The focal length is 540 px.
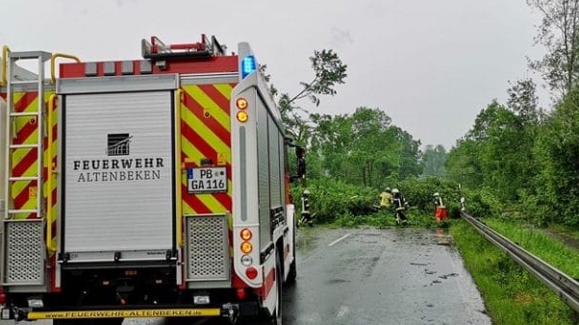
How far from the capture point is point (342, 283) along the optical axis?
1067 cm

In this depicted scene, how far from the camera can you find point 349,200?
27.7 m

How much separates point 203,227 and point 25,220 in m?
1.74

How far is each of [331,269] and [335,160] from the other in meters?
51.7

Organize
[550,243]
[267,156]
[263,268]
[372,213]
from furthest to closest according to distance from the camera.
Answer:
[372,213]
[550,243]
[267,156]
[263,268]

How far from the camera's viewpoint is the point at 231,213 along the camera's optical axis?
5308mm

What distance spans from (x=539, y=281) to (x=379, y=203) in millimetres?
19696

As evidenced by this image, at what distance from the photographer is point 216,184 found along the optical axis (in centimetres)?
535

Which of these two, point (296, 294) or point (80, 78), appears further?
point (296, 294)

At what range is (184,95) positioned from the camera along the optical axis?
5437 millimetres

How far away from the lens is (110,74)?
544 centimetres

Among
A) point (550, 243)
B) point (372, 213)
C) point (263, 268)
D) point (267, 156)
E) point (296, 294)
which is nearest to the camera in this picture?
point (263, 268)

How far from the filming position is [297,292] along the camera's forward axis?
977 cm

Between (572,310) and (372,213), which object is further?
(372,213)

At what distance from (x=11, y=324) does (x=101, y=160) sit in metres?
3.87

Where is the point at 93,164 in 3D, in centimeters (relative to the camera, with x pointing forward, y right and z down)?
(537, -196, 2)

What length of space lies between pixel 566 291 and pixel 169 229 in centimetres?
474

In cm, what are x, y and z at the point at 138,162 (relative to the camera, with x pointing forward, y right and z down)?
(537, -151, 0)

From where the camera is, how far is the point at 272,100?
23.7 feet

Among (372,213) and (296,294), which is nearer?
(296,294)

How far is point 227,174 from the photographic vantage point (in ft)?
17.6

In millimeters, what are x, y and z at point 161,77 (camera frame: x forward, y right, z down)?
(5406, -1292, -856)

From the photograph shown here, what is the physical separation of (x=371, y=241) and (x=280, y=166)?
35.3ft
